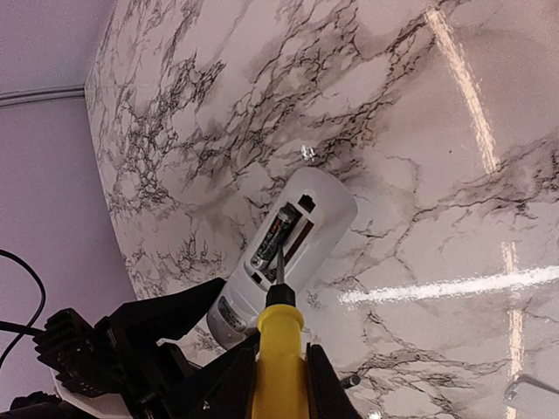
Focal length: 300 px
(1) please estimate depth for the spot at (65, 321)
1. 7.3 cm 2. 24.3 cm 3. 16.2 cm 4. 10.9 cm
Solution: 4
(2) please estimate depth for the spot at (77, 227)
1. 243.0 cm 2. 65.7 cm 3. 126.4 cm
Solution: 2
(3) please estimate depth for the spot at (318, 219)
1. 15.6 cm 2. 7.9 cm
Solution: 1
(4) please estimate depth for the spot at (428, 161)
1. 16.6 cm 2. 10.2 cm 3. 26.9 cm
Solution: 1
